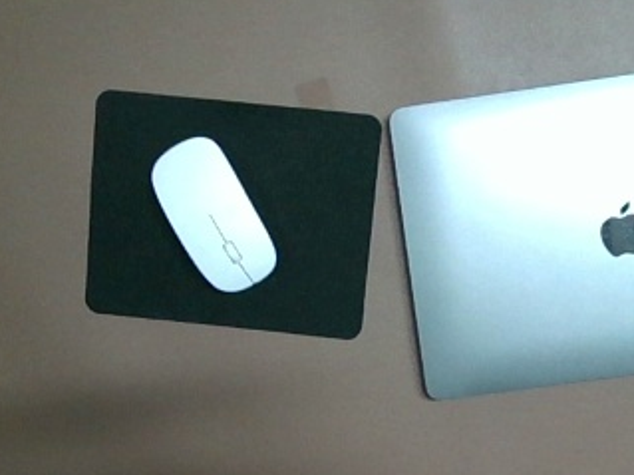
- pixel (617, 330) depth: 54 centimetres
- pixel (187, 279) depth from viewpoint: 57 centimetres
- line length pixel (98, 102) to pixel (152, 191): 7 centimetres
- pixel (152, 191) camera range: 57 centimetres
- estimated 3D distance, pixel (617, 330) to pixel (309, 287): 22 centimetres
